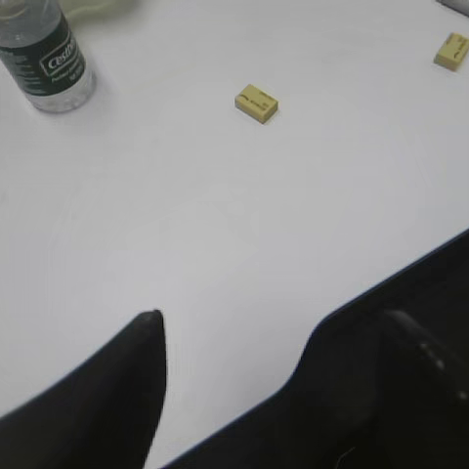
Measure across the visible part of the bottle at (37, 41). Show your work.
True size ≈ 5.5 cm
Opposite edges: (4, 64), (66, 23)
Size in pixels = √((66 − 4)² + (64 − 23)²) = 74 px
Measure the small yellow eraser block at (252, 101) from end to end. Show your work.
True size ≈ 3.4 cm
Opposite edges: (239, 93), (272, 113)
Size in pixels = √((272 − 239)² + (113 − 93)²) = 39 px
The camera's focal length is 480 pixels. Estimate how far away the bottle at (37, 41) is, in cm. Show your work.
Distance = focal length × true size ÷ size in pixels = 480 × 5.5 ÷ 74 = 35.7 cm
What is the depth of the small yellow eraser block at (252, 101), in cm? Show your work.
Distance = focal length × true size ÷ size in pixels = 480 × 3.4 ÷ 39 = 41.8 cm
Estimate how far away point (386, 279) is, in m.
0.342
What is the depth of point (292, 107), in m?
0.411
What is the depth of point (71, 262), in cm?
34.8
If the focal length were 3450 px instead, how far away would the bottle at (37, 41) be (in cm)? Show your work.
Distance = focal length × true size ÷ size in pixels = 3450 × 5.5 ÷ 74 = 256.4 cm
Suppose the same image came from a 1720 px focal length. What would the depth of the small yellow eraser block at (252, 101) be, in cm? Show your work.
Distance = focal length × true size ÷ size in pixels = 1720 × 3.4 ÷ 39 = 149.9 cm
